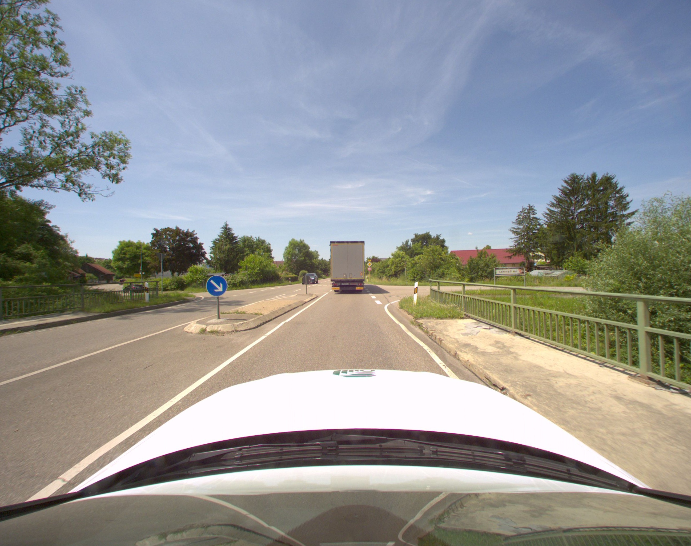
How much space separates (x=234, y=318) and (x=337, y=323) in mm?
2997

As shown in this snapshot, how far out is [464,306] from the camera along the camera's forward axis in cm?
760

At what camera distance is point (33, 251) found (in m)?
34.3

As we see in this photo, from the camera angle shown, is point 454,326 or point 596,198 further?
point 596,198

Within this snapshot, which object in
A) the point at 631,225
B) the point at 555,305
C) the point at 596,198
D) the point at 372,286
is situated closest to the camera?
the point at 631,225

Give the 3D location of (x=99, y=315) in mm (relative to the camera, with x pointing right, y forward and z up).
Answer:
(-8927, 9179, -1553)

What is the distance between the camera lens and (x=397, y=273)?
42644mm

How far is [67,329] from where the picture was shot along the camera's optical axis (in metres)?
7.35

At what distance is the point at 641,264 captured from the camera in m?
6.43

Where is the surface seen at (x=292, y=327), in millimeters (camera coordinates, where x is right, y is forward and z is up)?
(-1652, 7365, -1565)

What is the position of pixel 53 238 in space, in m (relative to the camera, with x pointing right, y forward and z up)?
(-54.39, 47.35, 6.01)

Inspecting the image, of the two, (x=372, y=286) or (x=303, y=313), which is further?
(x=372, y=286)

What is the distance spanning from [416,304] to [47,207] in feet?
77.8

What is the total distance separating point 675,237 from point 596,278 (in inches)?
83.8

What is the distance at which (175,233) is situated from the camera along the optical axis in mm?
52508

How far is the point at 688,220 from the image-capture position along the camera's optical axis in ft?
22.3

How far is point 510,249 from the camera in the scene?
261 feet

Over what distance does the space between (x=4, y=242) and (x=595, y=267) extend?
88.7 ft

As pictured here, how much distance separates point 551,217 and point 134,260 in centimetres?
10551

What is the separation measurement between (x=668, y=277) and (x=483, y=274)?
24.6m

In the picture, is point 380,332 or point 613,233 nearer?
point 380,332

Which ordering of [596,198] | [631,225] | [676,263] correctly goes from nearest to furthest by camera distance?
[676,263], [631,225], [596,198]

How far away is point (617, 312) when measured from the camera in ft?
22.1
